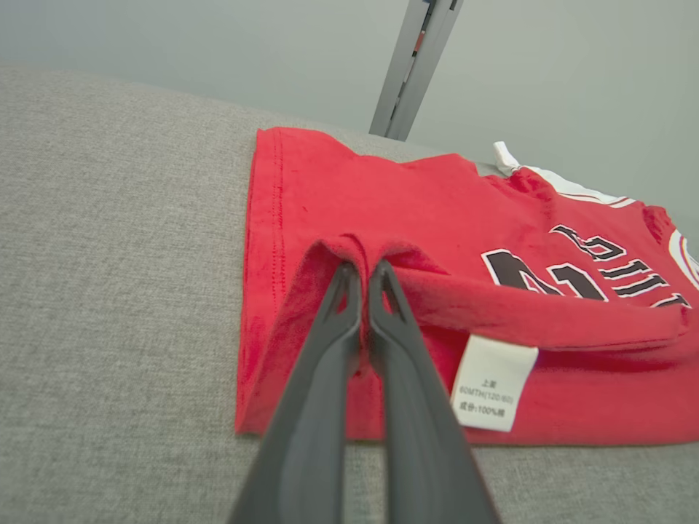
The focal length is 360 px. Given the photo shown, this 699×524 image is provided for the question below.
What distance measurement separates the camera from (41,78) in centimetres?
26.0

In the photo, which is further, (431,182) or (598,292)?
(431,182)

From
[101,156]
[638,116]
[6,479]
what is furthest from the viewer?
[638,116]

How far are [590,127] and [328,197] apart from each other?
0.690 meters

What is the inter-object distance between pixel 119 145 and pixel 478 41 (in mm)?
558

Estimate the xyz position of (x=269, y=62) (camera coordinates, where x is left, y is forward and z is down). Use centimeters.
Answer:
(12.6, 54.5, -31.6)

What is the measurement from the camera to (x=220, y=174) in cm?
22.2

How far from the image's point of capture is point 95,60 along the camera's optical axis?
517 mm

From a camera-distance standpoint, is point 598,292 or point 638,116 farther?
point 638,116

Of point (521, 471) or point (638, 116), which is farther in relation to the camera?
point (638, 116)

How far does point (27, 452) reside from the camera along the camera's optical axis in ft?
0.346

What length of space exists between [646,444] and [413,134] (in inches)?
23.22

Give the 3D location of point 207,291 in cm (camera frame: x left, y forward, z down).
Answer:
(6.3, 16.0, 1.3)

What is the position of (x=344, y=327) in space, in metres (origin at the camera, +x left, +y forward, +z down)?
(0.001, 0.080, 0.014)

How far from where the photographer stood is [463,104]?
61.9cm

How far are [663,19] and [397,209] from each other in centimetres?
67.6

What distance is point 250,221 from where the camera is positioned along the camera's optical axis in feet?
0.621

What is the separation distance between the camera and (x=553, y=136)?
0.673 m

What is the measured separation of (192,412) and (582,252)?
0.264 m

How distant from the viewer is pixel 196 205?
19.6cm

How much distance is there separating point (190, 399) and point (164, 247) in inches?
3.05

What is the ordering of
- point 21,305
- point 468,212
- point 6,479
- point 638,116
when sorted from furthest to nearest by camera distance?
point 638,116
point 468,212
point 21,305
point 6,479

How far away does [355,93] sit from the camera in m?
0.592
